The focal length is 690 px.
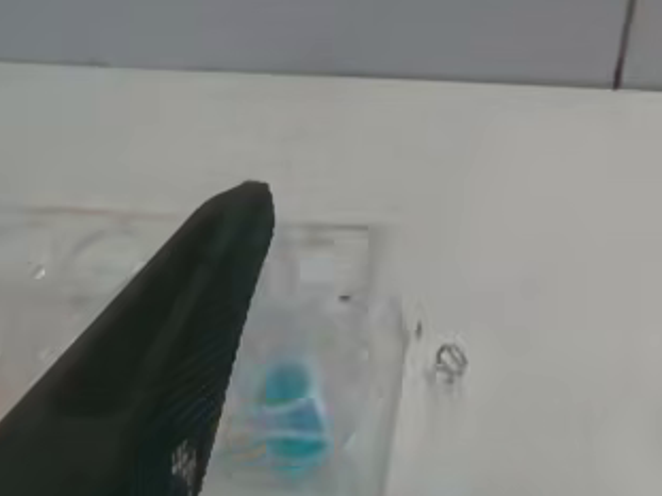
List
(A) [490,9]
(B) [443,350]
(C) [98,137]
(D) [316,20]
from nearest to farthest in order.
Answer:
(B) [443,350]
(A) [490,9]
(D) [316,20]
(C) [98,137]

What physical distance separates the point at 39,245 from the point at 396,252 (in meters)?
0.15

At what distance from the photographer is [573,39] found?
1.220ft

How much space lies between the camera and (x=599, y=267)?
31.1cm

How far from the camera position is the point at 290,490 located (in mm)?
273

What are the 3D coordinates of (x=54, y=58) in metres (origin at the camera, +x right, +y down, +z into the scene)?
(-0.172, -0.121, 0.480)

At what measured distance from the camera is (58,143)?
0.44 meters

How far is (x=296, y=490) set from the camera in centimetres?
27.2

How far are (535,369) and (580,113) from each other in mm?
170

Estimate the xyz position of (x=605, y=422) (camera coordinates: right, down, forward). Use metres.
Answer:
(0.110, 0.071, 0.264)

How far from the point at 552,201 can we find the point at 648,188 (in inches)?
2.02

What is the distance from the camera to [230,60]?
445mm

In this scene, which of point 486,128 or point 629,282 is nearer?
point 629,282

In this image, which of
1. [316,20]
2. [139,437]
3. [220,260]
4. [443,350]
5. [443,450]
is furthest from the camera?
[316,20]

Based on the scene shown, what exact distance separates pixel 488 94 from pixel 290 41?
0.401 feet

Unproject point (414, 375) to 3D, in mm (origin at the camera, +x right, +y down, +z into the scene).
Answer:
(36, 54, 294)

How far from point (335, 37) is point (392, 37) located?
1.36 inches

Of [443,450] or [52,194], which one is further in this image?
[52,194]

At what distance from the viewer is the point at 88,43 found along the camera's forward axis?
1.520 feet

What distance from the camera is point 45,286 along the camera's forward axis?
273 millimetres

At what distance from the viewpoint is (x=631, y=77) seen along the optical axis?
38.0cm

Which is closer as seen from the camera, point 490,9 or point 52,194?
point 490,9
